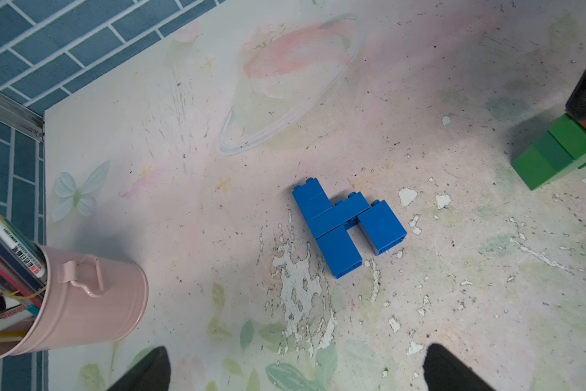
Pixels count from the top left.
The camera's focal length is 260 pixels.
Say whether the long green lego brick located at (572,135) is left of the gripper. Return a boolean.
=> False
Exercise: find the lateral displacement from the fingertips to the pink bucket located at (95,296).
=> 0.197 metres to the left
Find the distance between the pink bucket located at (95,296) and the camera.
=> 0.255 metres
For the gripper to line up with the long green lego brick located at (572,135), what vertical move in the gripper's own frame is needed?
=> 0.041 metres up
Estimate the camera's range to the long green lego brick located at (572,135).
=> 0.196 metres
